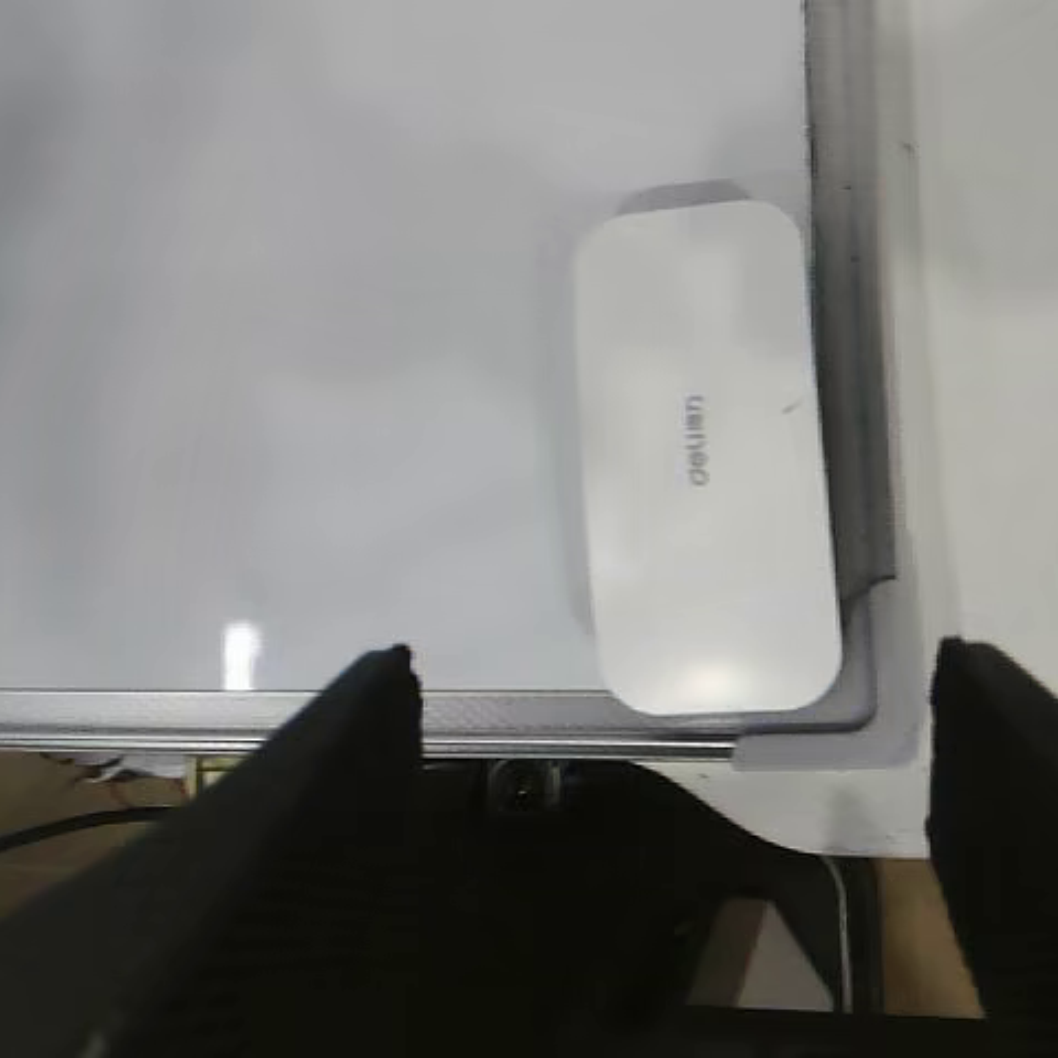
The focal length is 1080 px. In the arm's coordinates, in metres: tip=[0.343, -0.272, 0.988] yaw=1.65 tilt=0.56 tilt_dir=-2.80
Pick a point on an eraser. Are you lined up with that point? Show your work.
Eraser: pixel (704, 459)
Spot straight below the gripper: (758, 654)
Gap right in the image ≈ -0.013 m
Gap up in the image ≈ 0.049 m
Image right, in the arm's axes = (cos(yaw), sin(yaw)) = (cos(1.65), sin(1.65)) = (-0.079, 0.997)
Image up, in the arm's axes = (-sin(yaw), cos(yaw)) = (-0.997, -0.079)
Move = gap right × image right + gap up × image up = -0.013 × (-0.079, 0.997) + 0.049 × (-0.997, -0.079) = (-0.048, -0.017) m
New position = tip + move = (0.343, -0.272) + (-0.048, -0.017) = (0.295, -0.289) m
Distance to move = √((-0.048)² + (-0.017)²) = 0.051 m
Lined up (within 0.02 m)? 0.051 ≥ 0.02, so no
